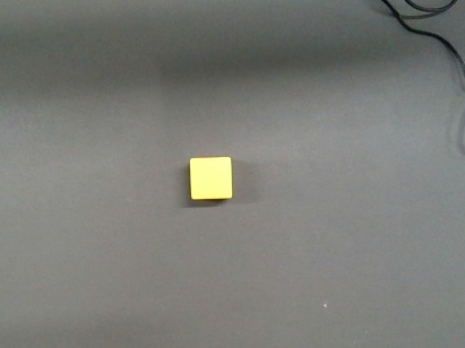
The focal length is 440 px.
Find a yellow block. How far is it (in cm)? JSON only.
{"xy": [212, 173], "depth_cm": 53.1}
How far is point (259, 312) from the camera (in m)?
0.600
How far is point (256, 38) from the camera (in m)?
0.559
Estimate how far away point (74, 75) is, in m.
0.579
